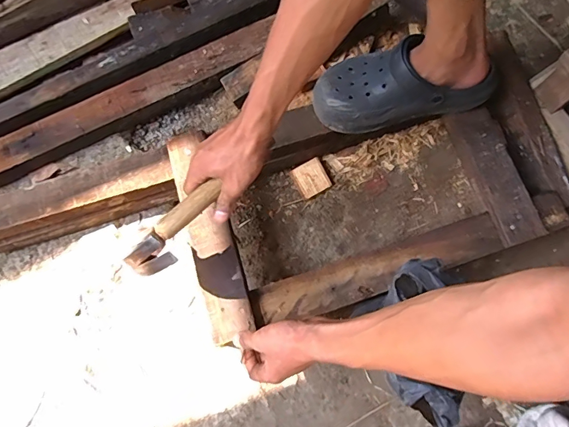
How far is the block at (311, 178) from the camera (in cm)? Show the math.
Opposite edges: (303, 163), (320, 193)
Real size ~ 6.2 cm
Apparent size = sqrt((320 - 303)**2 + (193 - 163)**2) = 34 px
Focal length ~ 420 px
Depth = focal length * real size / apparent size = 420 * 6.2 / 34 = 76.6 cm
